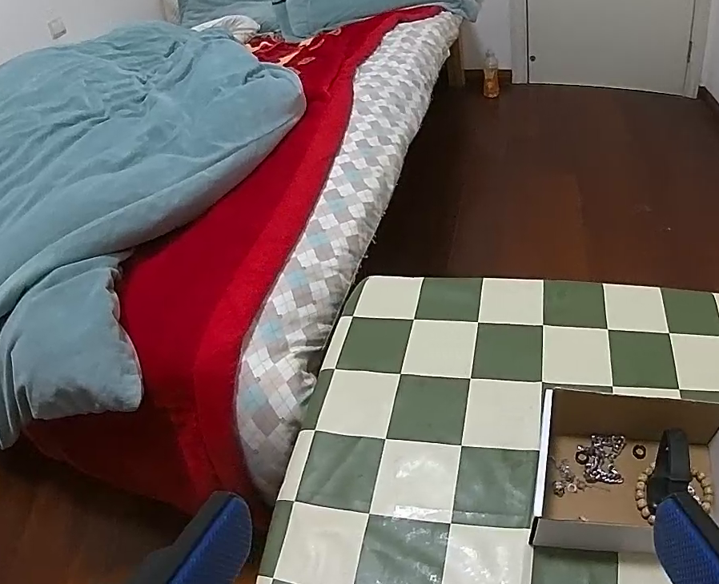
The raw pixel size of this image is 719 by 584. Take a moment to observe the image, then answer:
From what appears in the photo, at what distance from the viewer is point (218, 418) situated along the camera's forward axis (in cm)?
54.8

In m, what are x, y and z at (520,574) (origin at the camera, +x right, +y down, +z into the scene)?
(0.128, 0.237, 0.347)

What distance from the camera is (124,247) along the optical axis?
2.205 feet

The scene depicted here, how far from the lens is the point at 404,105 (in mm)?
1102

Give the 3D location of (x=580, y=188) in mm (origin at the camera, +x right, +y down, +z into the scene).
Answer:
(708, -357, 1477)

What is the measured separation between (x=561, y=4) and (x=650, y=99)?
63.1cm

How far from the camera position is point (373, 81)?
113.8 cm

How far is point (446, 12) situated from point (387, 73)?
749 millimetres

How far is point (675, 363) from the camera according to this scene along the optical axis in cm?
45.5

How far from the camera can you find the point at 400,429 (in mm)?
480

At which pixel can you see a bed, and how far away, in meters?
(165, 226), 0.715 meters

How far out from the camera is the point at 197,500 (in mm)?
663

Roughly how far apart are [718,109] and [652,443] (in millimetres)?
2110

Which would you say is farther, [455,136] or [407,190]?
[455,136]

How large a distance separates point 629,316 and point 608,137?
1.504 meters

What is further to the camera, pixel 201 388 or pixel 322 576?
pixel 201 388

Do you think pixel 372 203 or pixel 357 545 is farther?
pixel 372 203

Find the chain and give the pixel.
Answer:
[601,461]

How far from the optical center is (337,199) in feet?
2.610
